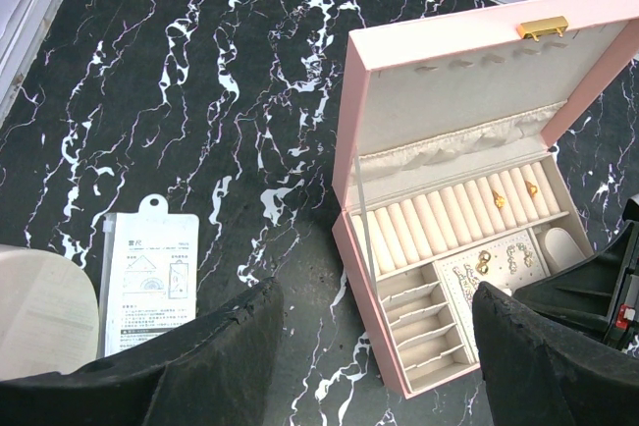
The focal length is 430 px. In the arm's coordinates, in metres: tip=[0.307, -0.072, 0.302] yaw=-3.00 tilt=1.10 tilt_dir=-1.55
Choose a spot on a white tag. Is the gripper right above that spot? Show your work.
White tag: at (149, 279)
Where the gripper would land: (310, 315)
Offset right in the picture ≈ -0.150 m
Offset up in the picture ≈ 0.030 m
Picture right, in the arm's axes = (cos(yaw), sin(yaw)) = (cos(-3.00), sin(-3.00)) = (-0.990, -0.141)
Picture up, in the arm's axes = (-sin(yaw), cos(yaw)) = (0.141, -0.990)
Move = offset right × picture right + offset up × picture up = -0.150 × (-0.990, -0.141) + 0.030 × (0.141, -0.990) = (0.153, -0.009) m
New position = tip + move = (0.307, -0.072) + (0.153, -0.009) = (0.460, -0.081) m
Distance to move = √(0.153² + (-0.009)²) = 0.153 m
Lined up (within 0.02 m)? 0.153 ≥ 0.02, so no
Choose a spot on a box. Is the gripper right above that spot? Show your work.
Box: at (472, 83)
Where the gripper would land: (310, 315)
Offset right in the picture ≈ 0.094 m
Offset up in the picture ≈ 0.159 m
Picture right, in the arm's axes = (cos(yaw), sin(yaw)) = (cos(-3.00), sin(-3.00)) = (-0.990, -0.141)
Picture up, in the arm's axes = (-sin(yaw), cos(yaw)) = (0.141, -0.990)
Move = offset right × picture right + offset up × picture up = 0.094 × (-0.990, -0.141) + 0.159 × (0.141, -0.990) = (-0.071, -0.171) m
New position = tip + move = (0.307, -0.072) + (-0.071, -0.171) = (0.236, -0.243) m
Distance to move = √((-0.071)² + (-0.171)²) = 0.185 m
Lined up (within 0.02 m)? 0.185 ≥ 0.02, so no
